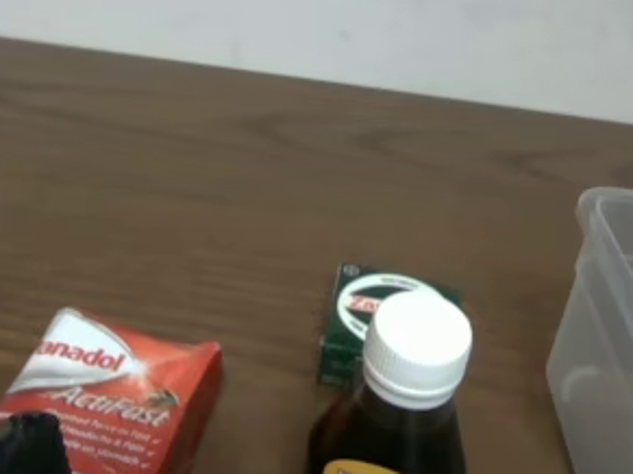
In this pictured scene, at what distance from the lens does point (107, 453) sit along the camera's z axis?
0.247 m

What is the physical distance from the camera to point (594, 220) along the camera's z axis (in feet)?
0.923

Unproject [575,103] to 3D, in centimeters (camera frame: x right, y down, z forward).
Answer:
(22.2, -11.5, 58.2)

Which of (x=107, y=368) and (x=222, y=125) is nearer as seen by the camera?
(x=107, y=368)

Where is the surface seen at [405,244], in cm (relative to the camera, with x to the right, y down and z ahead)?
(5.5, 0.4, 42.5)

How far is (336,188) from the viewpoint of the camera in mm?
467

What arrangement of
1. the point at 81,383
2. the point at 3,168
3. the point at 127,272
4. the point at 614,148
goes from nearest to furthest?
the point at 81,383, the point at 127,272, the point at 3,168, the point at 614,148

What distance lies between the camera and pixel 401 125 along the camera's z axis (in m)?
0.553

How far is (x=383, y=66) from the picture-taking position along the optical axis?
57.2 cm

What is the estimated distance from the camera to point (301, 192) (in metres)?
0.460

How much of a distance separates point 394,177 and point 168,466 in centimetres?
28.2

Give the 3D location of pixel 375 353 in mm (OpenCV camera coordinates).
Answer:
(17, 32, 199)

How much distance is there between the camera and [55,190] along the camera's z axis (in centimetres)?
43.0

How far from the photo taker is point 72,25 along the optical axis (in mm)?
571

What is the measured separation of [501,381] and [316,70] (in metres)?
0.327

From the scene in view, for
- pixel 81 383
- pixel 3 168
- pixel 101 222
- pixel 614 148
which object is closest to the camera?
pixel 81 383

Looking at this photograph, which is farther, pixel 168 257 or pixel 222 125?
pixel 222 125

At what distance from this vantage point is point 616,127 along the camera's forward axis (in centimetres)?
59.0

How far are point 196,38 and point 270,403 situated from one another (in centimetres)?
35.1

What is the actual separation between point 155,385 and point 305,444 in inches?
2.75

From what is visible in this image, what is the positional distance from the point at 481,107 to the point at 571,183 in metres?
0.120

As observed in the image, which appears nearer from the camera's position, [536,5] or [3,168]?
[3,168]

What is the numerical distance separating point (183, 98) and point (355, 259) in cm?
22.0
